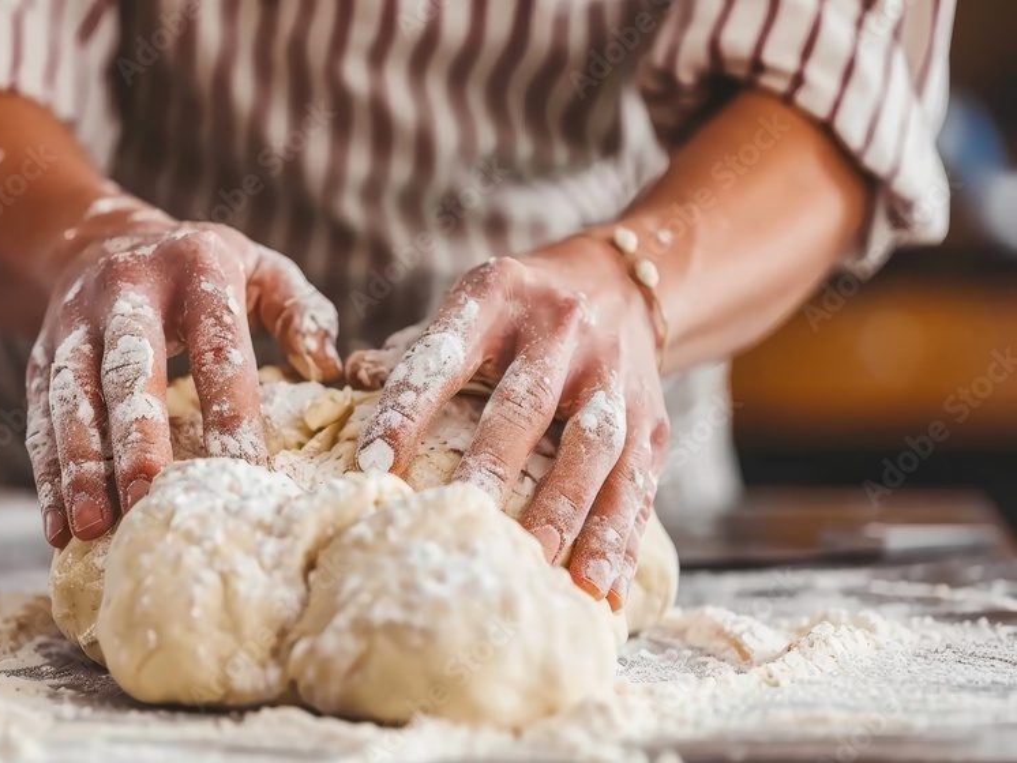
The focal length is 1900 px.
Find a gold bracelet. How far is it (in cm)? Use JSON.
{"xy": [644, 284], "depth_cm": 96.1}
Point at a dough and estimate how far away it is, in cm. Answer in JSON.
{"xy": [345, 578], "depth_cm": 78.6}
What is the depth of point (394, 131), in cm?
120.9
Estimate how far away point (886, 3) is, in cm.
108.5
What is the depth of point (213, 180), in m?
1.242
